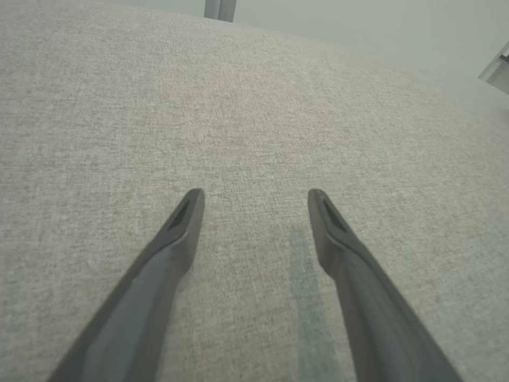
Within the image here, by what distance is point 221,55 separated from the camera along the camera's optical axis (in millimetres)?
206

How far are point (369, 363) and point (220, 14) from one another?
689 mm

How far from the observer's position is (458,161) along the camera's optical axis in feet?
0.645

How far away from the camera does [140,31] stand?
202mm

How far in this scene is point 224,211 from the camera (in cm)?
11.3

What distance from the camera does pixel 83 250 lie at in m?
0.088

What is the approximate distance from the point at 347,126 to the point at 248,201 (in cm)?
10.6

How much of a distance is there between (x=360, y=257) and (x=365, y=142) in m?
0.123

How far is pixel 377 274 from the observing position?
69 millimetres

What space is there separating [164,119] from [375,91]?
20.0 cm

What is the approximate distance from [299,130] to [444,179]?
106mm

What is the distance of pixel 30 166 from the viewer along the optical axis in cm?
10.1

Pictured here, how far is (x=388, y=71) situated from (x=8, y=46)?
352 mm

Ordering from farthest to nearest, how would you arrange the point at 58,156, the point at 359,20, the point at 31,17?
the point at 359,20
the point at 31,17
the point at 58,156

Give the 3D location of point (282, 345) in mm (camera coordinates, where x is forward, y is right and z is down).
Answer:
(89, 10, 53)

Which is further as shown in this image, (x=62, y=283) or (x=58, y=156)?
(x=58, y=156)

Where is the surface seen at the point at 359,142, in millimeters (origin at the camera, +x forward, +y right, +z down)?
(173, 71, -33)

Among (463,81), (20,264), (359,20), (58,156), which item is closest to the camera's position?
(20,264)

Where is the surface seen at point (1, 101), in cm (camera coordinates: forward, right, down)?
(11.7, -12.5, -4.4)

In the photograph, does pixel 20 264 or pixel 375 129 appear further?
pixel 375 129

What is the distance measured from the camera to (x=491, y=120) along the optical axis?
28.5 cm

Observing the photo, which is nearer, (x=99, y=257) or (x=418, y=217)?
(x=99, y=257)

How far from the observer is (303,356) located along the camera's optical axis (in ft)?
0.293
